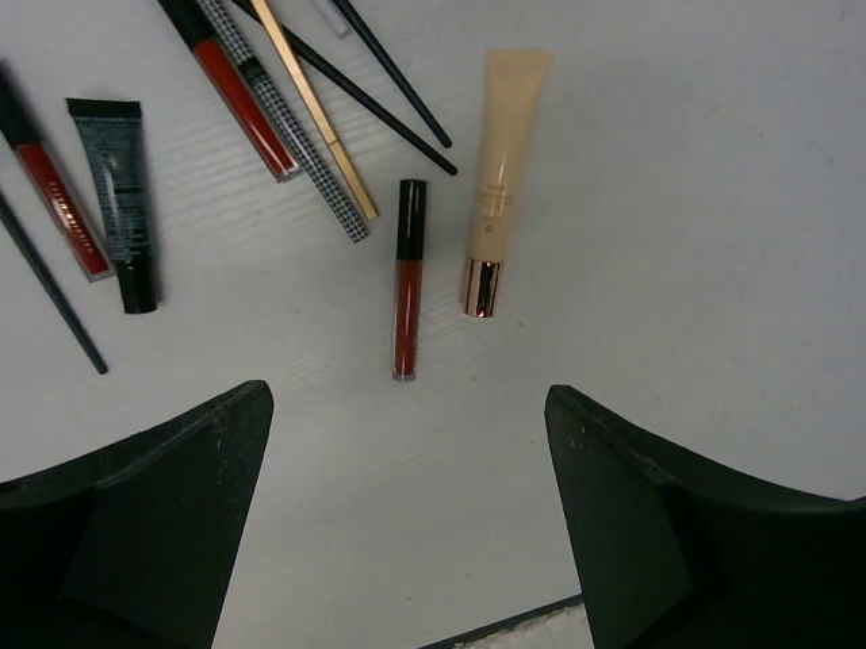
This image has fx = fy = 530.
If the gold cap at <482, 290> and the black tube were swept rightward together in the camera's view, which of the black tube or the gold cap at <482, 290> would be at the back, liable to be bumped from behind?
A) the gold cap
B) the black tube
B) the black tube
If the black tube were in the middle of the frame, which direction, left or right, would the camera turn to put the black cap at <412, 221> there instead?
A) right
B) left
A) right
